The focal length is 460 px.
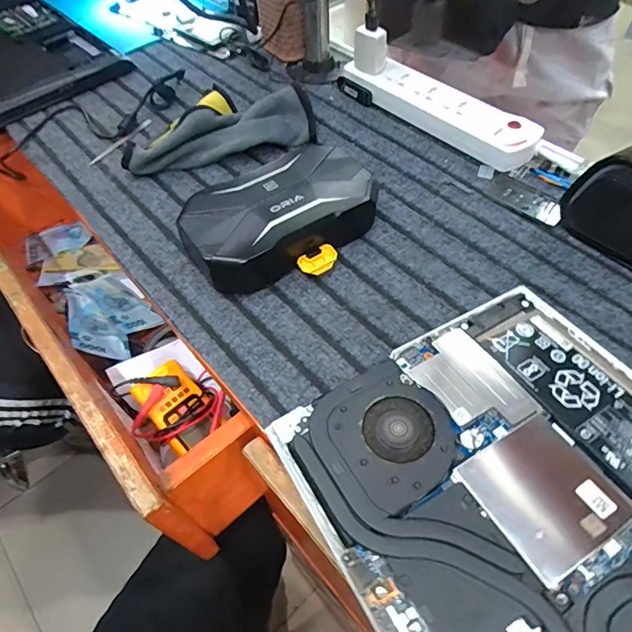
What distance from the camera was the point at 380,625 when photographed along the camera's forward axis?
9.86 inches

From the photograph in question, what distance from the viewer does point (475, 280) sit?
425 millimetres

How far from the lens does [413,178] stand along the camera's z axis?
1.681 feet

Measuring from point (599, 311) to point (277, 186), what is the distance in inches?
12.18

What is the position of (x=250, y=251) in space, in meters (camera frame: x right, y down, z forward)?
(-0.056, -0.056, 0.397)

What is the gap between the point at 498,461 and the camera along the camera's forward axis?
298 mm

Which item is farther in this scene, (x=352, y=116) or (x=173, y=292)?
(x=352, y=116)

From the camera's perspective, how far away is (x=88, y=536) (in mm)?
1129

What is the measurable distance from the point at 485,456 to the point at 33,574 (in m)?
1.234

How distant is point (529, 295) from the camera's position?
0.394 metres

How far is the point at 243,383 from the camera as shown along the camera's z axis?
371 mm

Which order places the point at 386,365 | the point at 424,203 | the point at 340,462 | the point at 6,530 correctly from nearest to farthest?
the point at 340,462, the point at 386,365, the point at 424,203, the point at 6,530

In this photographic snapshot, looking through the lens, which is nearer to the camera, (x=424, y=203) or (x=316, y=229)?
(x=316, y=229)

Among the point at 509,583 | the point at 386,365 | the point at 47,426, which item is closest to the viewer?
the point at 509,583

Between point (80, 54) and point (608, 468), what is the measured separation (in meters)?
0.860

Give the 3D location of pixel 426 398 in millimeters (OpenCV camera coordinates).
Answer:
(80, 60, 332)

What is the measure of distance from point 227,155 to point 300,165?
112mm

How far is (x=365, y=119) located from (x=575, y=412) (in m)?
0.429

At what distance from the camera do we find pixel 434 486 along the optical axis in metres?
0.291

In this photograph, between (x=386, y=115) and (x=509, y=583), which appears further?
(x=386, y=115)

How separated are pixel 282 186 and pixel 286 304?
0.114 m

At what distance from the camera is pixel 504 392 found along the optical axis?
0.329m

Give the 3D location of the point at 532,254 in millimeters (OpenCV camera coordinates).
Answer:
(208, -59, 440)
